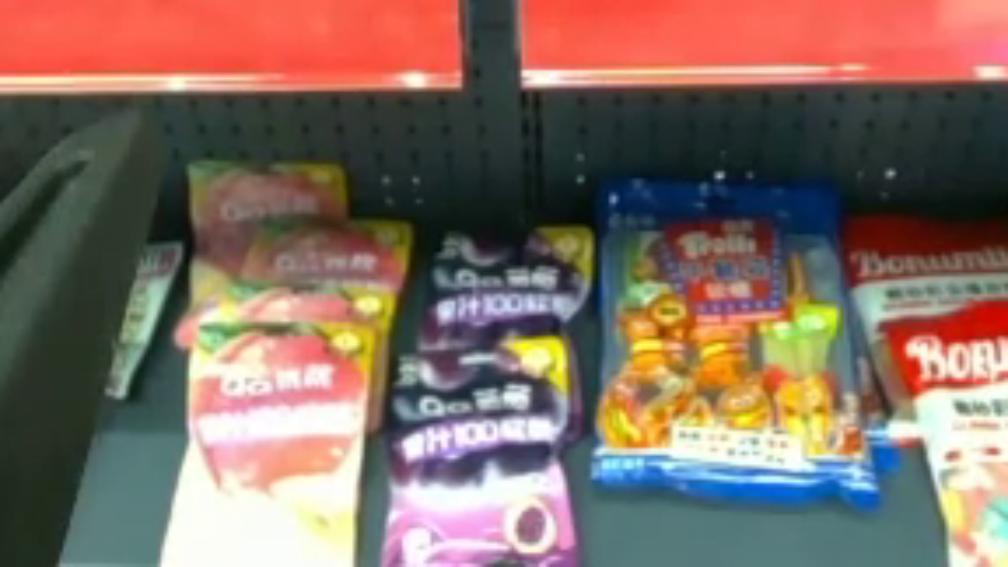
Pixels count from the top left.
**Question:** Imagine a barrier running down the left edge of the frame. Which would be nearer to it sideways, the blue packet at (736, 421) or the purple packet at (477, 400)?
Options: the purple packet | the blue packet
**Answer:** the purple packet

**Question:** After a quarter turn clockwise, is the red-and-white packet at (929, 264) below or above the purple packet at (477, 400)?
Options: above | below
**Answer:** below

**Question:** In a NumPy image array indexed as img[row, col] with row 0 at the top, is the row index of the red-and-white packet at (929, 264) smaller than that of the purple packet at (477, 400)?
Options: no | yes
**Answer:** yes

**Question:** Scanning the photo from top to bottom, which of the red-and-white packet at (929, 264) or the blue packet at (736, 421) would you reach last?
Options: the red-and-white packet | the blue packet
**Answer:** the blue packet

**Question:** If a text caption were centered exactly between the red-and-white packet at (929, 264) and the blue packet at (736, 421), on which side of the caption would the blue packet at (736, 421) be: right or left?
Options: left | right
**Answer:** left

